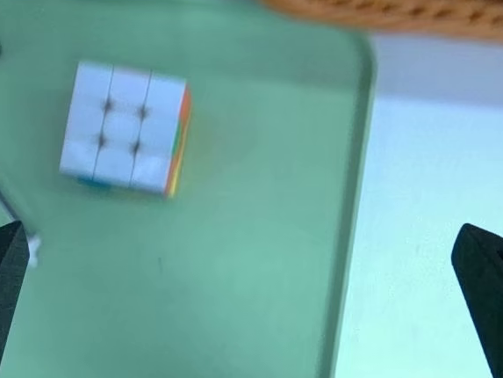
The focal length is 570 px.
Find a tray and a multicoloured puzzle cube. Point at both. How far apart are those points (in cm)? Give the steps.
Tray: pixel (170, 351), depth ~ 34.3 cm
Multicoloured puzzle cube: pixel (132, 103), depth ~ 28.5 cm
Offset across the image ~ 13.3 cm
Depth offset = 34.3 - 28.5 = 5.8 cm
Total distance = sqrt(offset across the image**2 + depth offset**2) = sqrt(13.3**2 + 5.8**2) = 14.5 cm
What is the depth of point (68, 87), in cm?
33.9
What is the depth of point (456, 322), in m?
0.34
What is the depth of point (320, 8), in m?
0.25
